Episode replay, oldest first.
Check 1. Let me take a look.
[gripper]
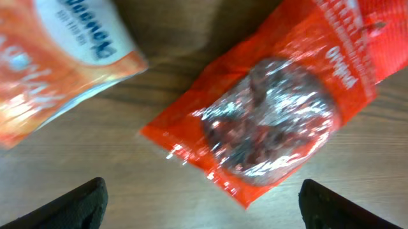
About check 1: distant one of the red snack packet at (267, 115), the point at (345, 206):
The red snack packet at (267, 115)
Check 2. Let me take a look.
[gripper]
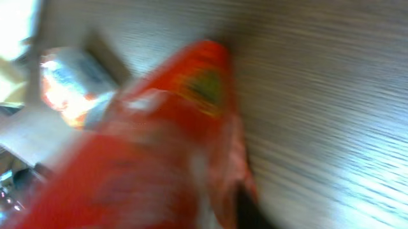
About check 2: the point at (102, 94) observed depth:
17.5cm
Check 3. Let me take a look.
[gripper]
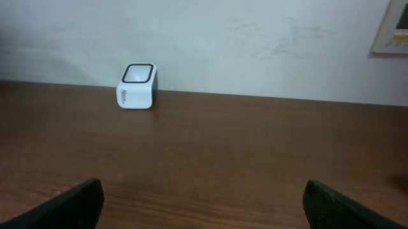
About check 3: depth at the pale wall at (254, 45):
55.6cm
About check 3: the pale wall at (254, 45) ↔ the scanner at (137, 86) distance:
32.8cm
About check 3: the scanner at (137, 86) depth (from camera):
52.0cm
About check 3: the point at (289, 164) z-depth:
36.2cm
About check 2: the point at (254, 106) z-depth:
12.7cm
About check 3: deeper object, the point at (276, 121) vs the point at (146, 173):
The point at (276, 121)
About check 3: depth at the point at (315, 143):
41.6cm
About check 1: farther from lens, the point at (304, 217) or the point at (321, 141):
The point at (321, 141)
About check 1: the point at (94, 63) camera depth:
8.3cm
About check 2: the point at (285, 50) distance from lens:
10.1cm
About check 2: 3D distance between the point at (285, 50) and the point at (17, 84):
26.6cm
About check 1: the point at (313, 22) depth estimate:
10.4cm
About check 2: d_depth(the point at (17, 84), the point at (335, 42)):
12.9cm
